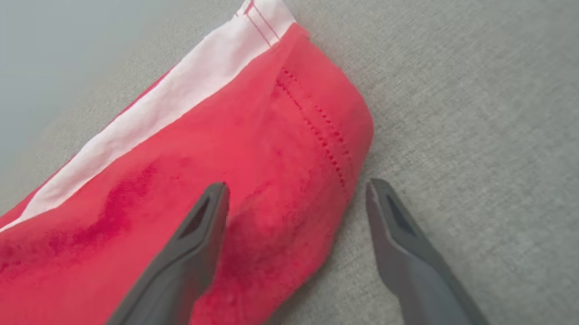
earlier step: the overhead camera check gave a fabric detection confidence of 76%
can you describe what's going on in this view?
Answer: a piece of red fabric with a white stripe is lying on a plain grey surface. two dark gripper fingers reach in from the bottom of the view, close to the fabric's stitched edge.
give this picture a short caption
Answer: gripper reaching for red and white fabric
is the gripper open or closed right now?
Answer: it's open
Which is closer to where the photo was taken from, the surface at (70, 133) or the garment at pixel (161, 174)?
Answer: the garment at pixel (161, 174)
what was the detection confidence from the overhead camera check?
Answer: the detection confidence was 76%.
If I'm looking through this camera, how far away is the surface at (83, 188) in cm?
Answer: 17.1 centimeters
